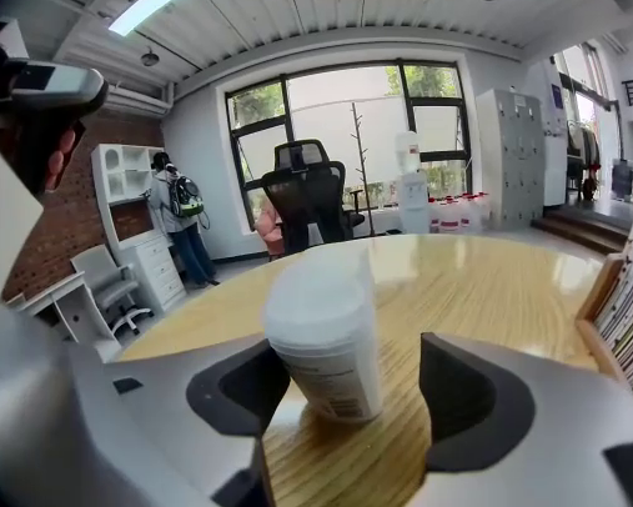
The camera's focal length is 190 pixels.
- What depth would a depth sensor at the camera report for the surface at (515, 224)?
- About 167 cm.
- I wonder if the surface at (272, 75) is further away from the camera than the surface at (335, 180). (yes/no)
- Yes.
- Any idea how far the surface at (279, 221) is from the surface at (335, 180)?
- About 65 cm.
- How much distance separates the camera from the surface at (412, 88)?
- About 192 cm.
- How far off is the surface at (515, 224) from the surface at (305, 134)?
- About 324 cm.
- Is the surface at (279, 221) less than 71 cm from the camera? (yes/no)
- No.
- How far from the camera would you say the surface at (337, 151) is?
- About 245 cm.
